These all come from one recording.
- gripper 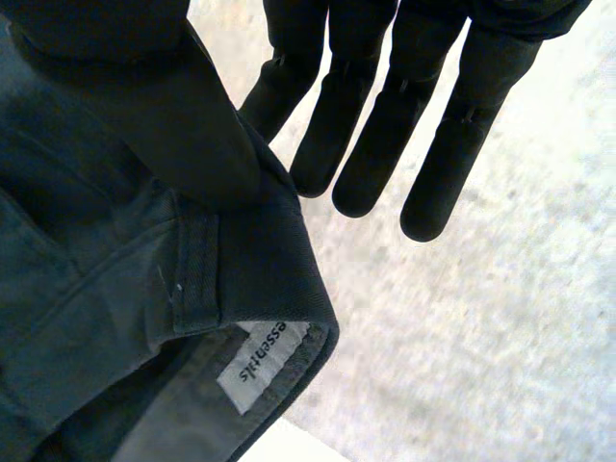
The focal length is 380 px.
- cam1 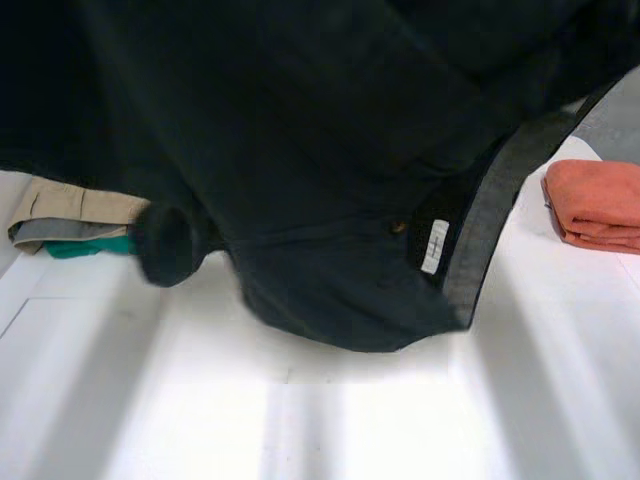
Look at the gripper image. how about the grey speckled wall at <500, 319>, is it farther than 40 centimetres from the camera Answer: yes
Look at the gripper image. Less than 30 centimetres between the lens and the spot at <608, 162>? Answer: no
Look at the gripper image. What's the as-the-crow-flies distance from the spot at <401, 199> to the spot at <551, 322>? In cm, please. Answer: 33.6 centimetres
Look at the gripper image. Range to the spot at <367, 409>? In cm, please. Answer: 73.8 centimetres
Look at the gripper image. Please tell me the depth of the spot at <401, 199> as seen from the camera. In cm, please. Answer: 73.4 centimetres
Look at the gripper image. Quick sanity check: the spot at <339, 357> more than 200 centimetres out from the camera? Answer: no
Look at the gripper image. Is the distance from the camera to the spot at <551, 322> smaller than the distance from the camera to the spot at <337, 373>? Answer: yes
